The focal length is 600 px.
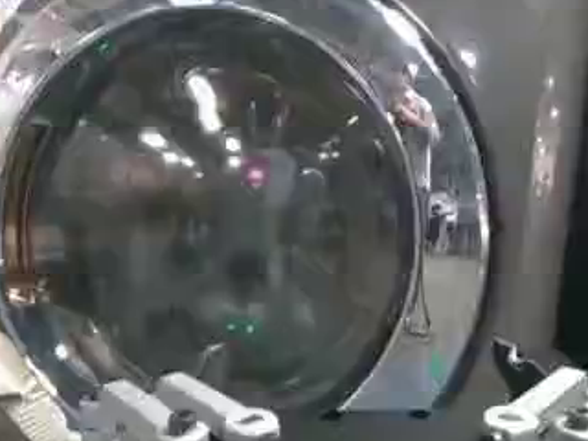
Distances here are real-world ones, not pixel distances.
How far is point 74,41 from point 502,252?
0.486 meters

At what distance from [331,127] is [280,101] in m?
0.062

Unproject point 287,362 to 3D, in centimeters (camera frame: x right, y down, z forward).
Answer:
(-0.6, 15.1, 64.5)

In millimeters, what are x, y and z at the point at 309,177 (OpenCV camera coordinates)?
(18, -46, 642)

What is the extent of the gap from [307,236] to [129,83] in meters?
0.249

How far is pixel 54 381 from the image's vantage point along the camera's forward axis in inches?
25.07

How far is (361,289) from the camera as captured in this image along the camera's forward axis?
62.3cm

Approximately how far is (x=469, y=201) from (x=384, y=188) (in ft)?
0.284

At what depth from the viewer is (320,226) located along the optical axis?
0.641m

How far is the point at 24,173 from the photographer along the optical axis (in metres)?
0.648

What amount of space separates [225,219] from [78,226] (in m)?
0.167

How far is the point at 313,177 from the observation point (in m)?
0.642

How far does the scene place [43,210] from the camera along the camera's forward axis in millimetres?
665

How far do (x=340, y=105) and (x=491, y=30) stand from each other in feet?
0.557

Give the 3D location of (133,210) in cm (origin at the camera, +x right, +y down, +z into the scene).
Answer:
(-17.6, -1.2, 67.4)

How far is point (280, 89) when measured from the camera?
63.7 cm

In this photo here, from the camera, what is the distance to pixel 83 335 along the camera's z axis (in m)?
0.679

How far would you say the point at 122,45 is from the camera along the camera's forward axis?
624 millimetres
